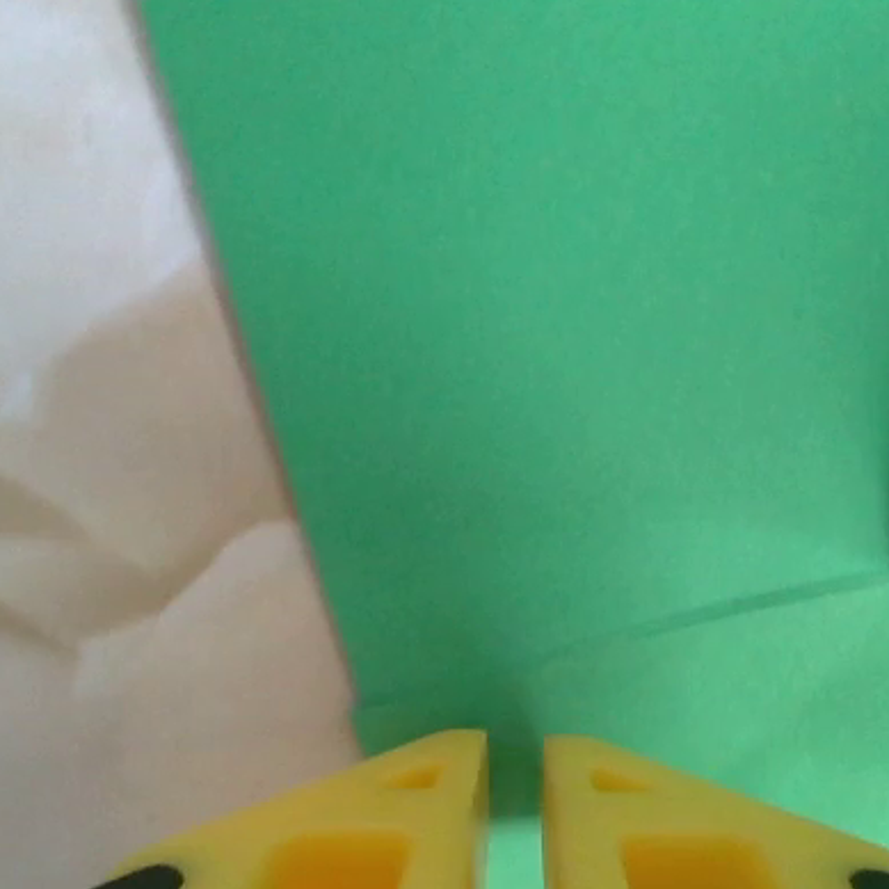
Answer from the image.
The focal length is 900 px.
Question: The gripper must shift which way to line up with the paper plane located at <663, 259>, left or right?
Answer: right

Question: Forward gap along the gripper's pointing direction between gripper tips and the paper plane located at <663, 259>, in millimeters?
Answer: approximately 22 mm

